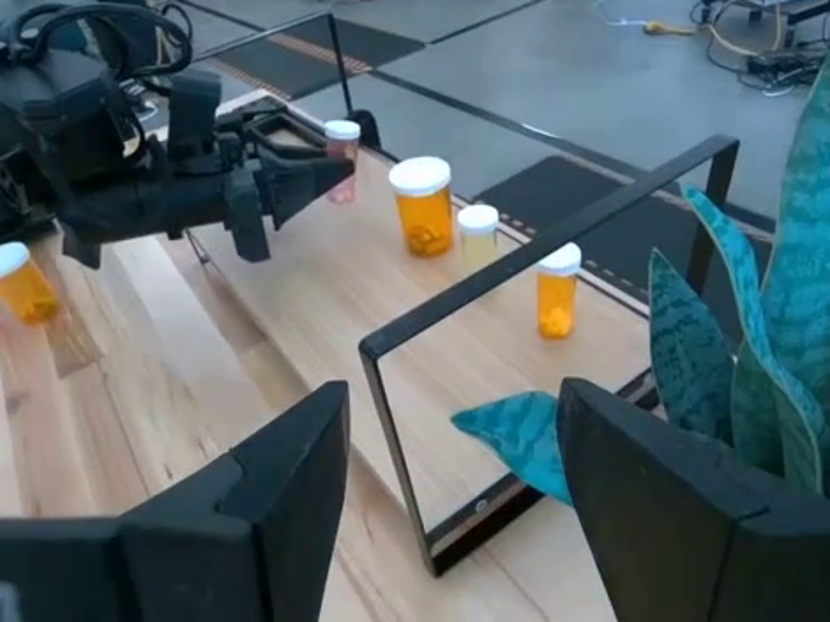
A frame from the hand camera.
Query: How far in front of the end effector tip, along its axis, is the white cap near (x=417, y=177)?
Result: 12.6 inches.
